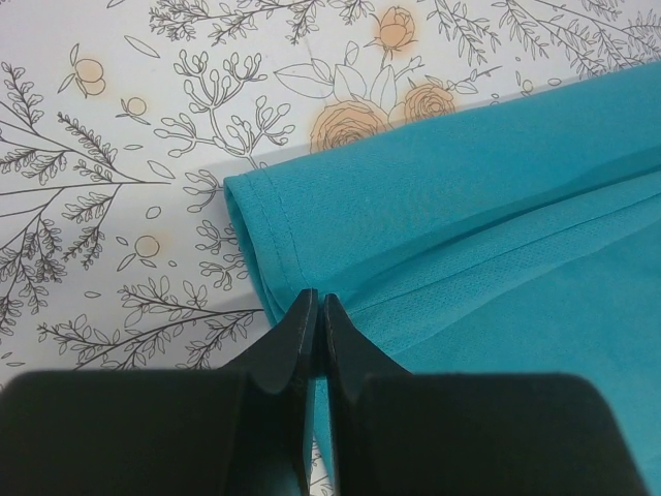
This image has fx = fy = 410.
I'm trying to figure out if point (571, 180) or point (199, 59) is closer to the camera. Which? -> Point (199, 59).
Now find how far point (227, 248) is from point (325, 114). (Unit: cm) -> 7.1 cm.
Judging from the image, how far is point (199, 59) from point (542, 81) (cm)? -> 16.5 cm.
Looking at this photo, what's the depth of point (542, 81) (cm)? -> 20.2 cm.
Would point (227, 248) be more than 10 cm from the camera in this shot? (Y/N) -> Y.
